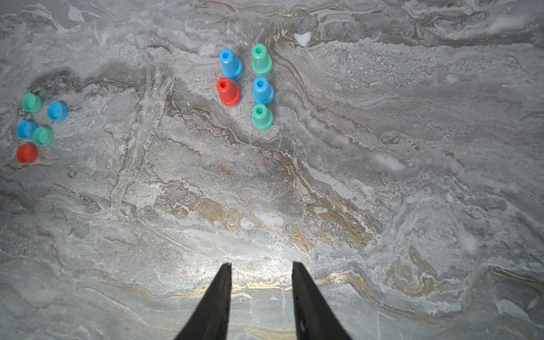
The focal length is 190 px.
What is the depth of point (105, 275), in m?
0.261
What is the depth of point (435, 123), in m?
0.220
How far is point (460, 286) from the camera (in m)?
0.205
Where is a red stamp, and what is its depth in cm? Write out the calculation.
Location: (227, 91)
Opposite edges: (224, 78), (233, 105)
Apparent size = √((233 - 224)² + (105 - 78)²) = 28 px
True size ≈ 3.3 cm
Distance from the camera = focal length × true size / apparent size = 190 × 3.3 / 28 = 22.4 cm
